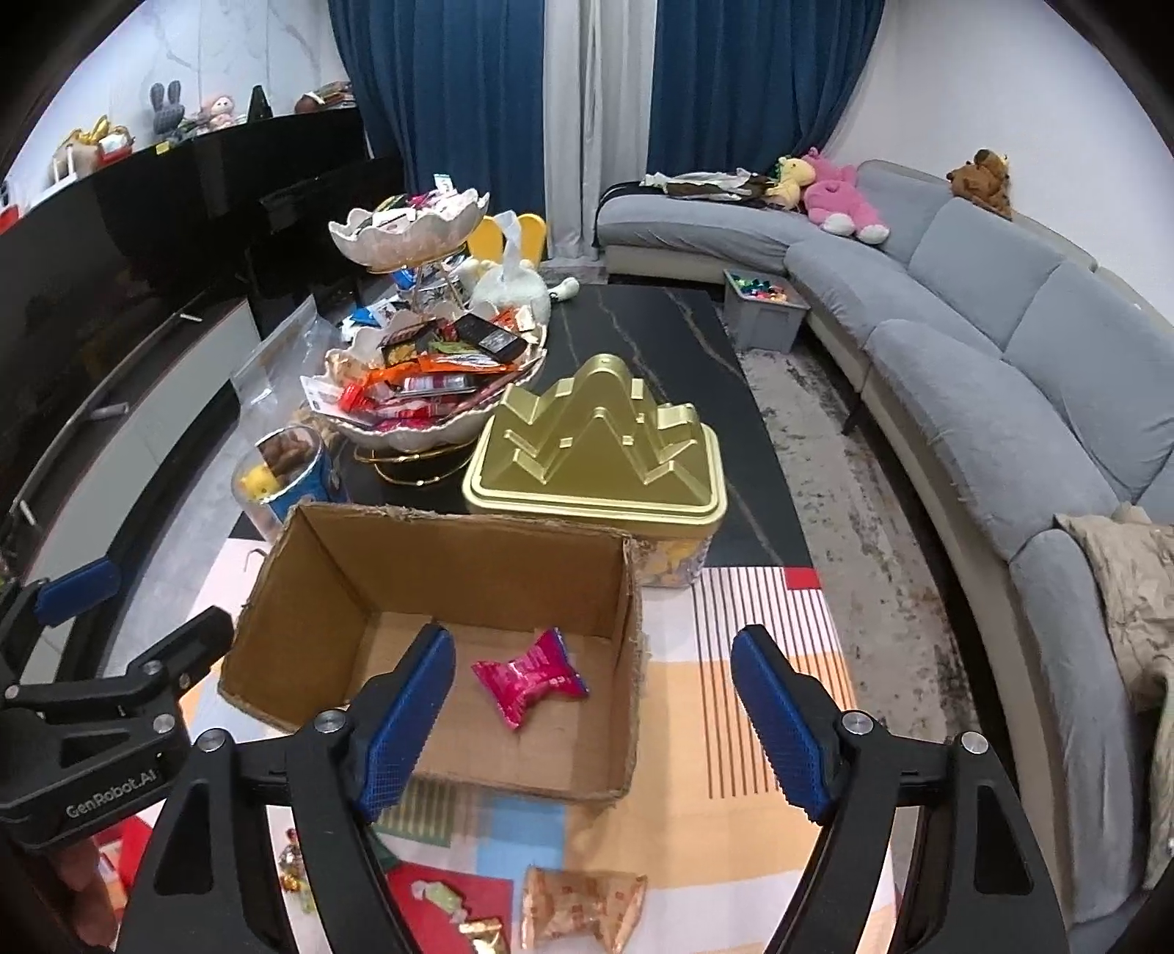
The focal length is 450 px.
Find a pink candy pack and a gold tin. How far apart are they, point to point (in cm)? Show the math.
Pink candy pack: pixel (531, 675), depth ≈ 30.6 cm
Gold tin: pixel (598, 454), depth ≈ 32.3 cm
Gap across the image ≈ 16.5 cm
Depth gap = 32.3 - 30.6 = 1.7 cm
Straight-line distance = √(gap across the image² + depth gap²) = √(16.5² + 1.7²) = 16.6 cm
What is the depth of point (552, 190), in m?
1.978
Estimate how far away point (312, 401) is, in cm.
40.2
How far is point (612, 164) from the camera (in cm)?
191.4
